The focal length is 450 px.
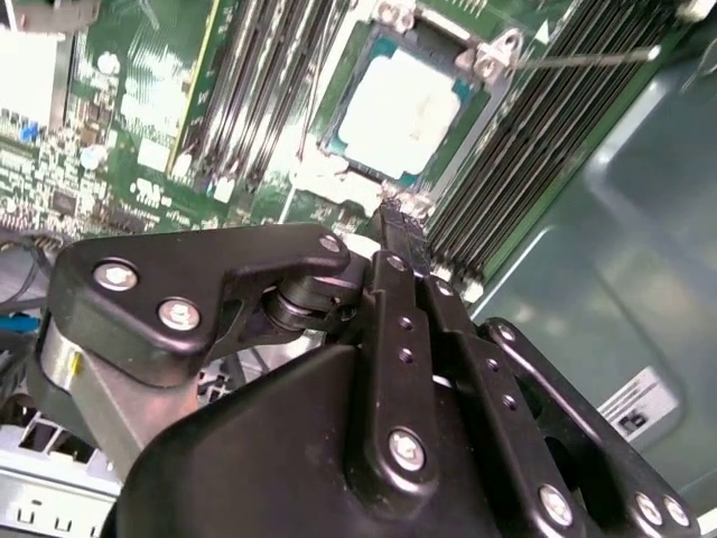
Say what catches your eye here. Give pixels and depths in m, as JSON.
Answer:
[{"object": "cpu", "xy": [397, 107], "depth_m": 0.189}]

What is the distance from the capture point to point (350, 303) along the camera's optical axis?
113 millimetres

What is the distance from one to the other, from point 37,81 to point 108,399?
0.596 feet

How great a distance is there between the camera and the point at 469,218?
0.225m

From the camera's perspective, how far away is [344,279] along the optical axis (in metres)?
0.112

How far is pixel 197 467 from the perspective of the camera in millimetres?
53

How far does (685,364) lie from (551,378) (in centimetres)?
5.9

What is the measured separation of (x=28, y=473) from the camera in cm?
21.7

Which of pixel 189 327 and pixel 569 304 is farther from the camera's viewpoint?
pixel 569 304

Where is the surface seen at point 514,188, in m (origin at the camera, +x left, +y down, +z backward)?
(-0.077, -0.038, -0.217)

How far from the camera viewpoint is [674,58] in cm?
18.5

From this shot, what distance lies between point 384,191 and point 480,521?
0.167 m

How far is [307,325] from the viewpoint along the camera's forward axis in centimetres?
11.1

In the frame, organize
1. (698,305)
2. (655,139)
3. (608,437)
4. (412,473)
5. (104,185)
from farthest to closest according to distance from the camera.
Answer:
(104,185) → (655,139) → (698,305) → (608,437) → (412,473)

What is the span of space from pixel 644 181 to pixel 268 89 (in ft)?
0.526

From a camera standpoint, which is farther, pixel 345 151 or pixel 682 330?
pixel 345 151

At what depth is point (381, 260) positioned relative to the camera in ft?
0.386

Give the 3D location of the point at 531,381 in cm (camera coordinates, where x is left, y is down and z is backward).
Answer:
(-4.2, 2.7, -10.5)
